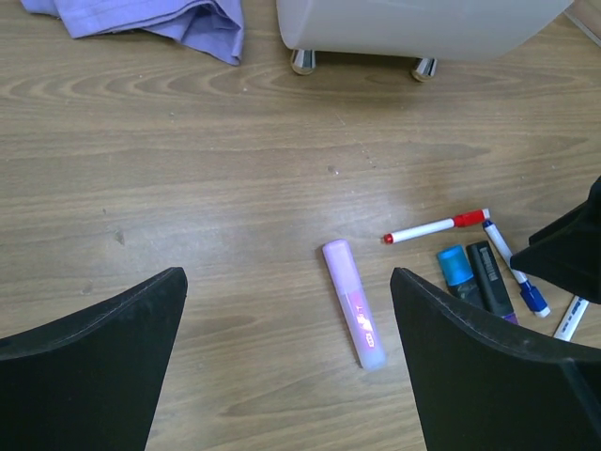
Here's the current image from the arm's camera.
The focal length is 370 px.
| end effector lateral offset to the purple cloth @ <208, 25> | 79 mm to the left |
